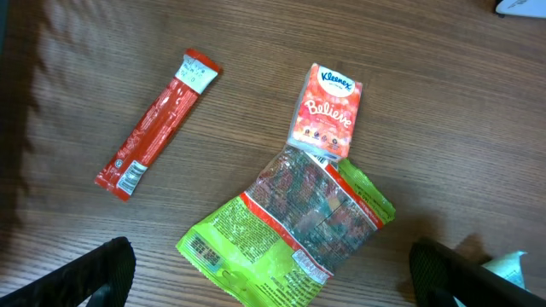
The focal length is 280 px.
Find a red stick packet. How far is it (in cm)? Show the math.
Pixel: (118, 177)
Endpoints: (110, 191), (206, 57)
Size in the image = √((206 − 110)² + (191 − 57)²) = 165 px
Actual size ≈ 15.1 cm
Depth = focal length × actual size / size in the image = 280 × 15.1 / 165 = 25.6 cm
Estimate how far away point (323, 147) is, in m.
0.231
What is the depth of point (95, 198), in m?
0.257
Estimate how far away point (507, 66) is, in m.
0.293
